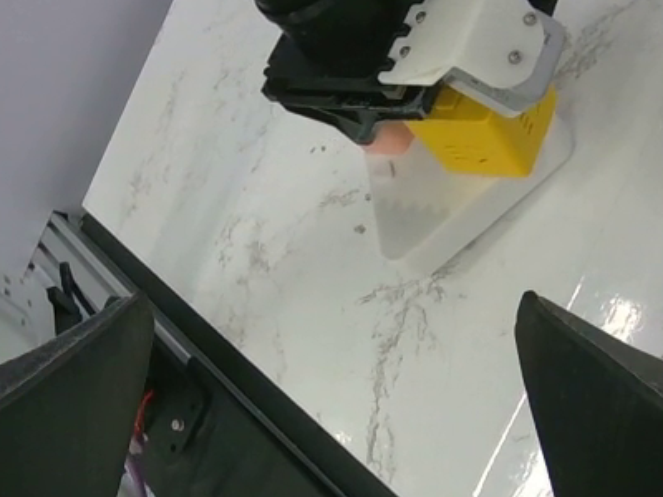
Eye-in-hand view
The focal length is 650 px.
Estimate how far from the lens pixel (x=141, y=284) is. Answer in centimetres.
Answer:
Close to 66.6 centimetres.
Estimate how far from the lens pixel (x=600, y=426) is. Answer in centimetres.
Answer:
Close to 10.2 centimetres.
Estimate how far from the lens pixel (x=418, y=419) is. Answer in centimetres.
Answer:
Close to 42.4 centimetres.
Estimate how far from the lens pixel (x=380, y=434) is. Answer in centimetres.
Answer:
Close to 44.1 centimetres.
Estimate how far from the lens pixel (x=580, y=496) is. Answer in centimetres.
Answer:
Close to 11.2 centimetres.
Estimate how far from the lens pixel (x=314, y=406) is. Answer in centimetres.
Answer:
Close to 48.2 centimetres.
